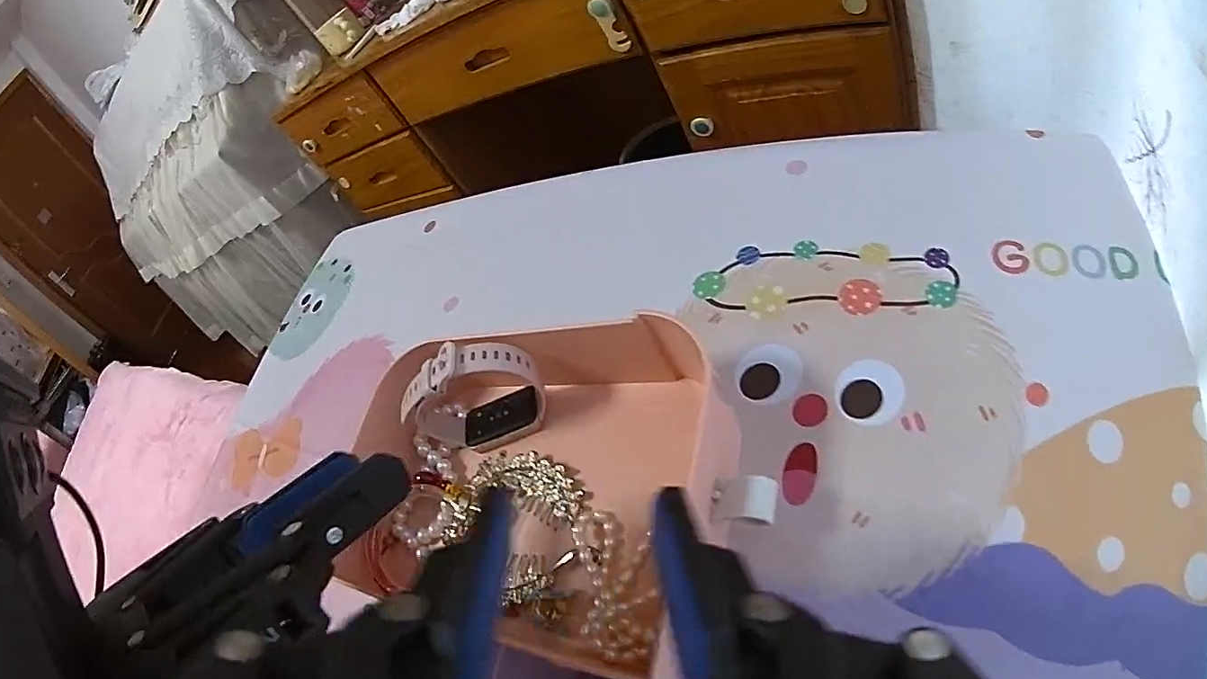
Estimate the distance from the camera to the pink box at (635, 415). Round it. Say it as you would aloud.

twenty-five centimetres

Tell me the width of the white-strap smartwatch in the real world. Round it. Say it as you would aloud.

seven centimetres

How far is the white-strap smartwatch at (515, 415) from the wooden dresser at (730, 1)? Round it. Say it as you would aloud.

sixty-one centimetres

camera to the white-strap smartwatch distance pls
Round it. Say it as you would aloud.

twenty-seven centimetres

